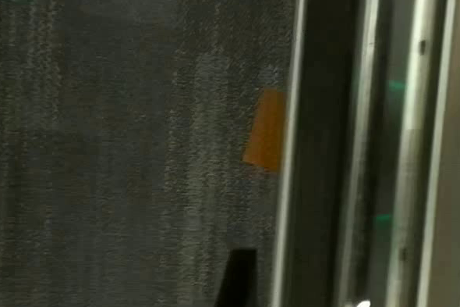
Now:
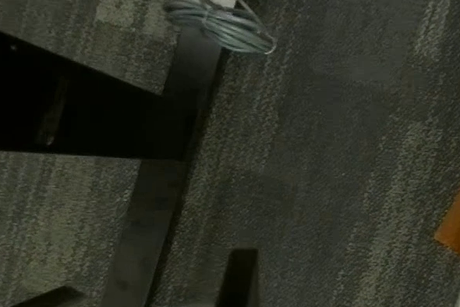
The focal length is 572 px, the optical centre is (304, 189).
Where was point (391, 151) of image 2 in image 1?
[185, 84]
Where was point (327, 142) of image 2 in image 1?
[118, 86]
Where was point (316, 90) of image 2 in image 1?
[95, 34]
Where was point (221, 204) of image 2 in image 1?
[18, 171]
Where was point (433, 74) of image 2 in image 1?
[210, 4]
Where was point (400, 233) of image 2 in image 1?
[210, 162]
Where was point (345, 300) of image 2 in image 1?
[171, 237]
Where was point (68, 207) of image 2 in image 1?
out of view
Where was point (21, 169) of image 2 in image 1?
out of view
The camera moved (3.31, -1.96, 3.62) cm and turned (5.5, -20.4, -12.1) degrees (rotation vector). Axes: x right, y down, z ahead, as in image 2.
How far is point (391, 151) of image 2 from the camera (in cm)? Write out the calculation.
Match in image 1: (185, 84)
Lens distortion: small
Corrected for the turn = (185, 84) rotated by (-5.5, 20.4, 12.1) degrees = (408, 140)
Disparity in x = 408 − 391 = 17 px
Pixels from centre = 408 − 304 = 104 px
Depth = (focal length × move right − pixels from centre × move ahead) ÷ disparity = (572 × 3.31 − 104 × 3.62) ÷ 17 = (1893.32 − 376.48) ÷ 17 = 1516.84 ÷ 17 = 89.2 cm
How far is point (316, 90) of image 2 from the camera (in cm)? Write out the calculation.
Match in image 1: (95, 34)
Lens distortion: small
Corrected for the turn = (95, 34) rotated by (-5.5, 20.4, 12.1) degrees = (336, 82)
Disparity in x = 336 − 316 = 20 px
Pixels from centre = 336 − 304 = 32 px
Depth = (focal length × move right − pixels from centre × move ahead) ÷ disparity = (572 × 3.31 − 32 × 3.62) ÷ 20 = (1893.32 − 115.84) ÷ 20 = 1777.48 ÷ 20 = 88.9 cm
